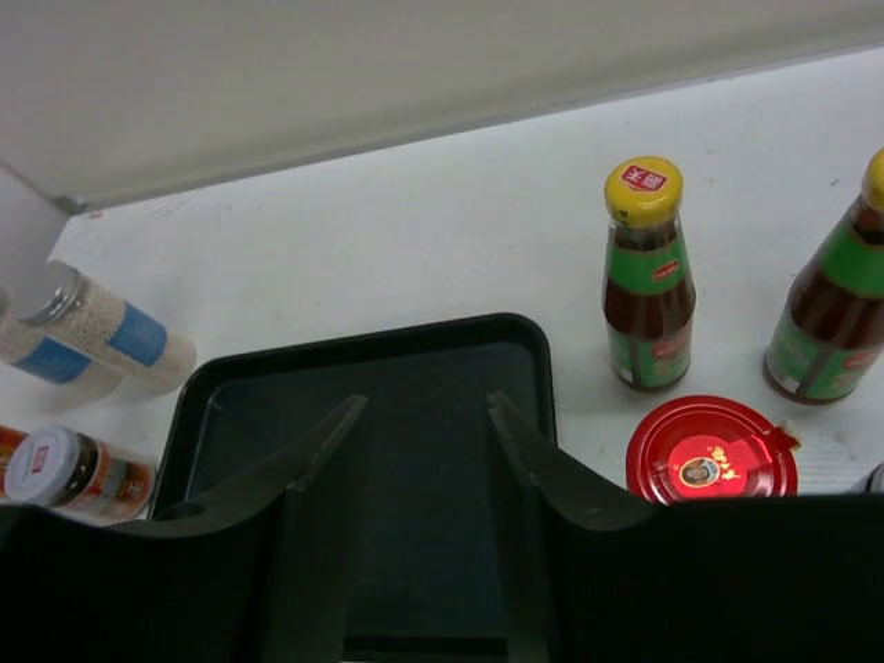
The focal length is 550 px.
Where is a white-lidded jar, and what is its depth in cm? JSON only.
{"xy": [60, 303], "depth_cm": 42.4}
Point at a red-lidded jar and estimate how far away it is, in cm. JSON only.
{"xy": [700, 448], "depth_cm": 22.9}
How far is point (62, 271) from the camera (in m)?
0.435
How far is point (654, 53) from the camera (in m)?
0.506
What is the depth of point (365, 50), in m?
0.532
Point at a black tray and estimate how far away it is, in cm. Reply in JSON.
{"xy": [428, 593], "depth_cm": 36.8}
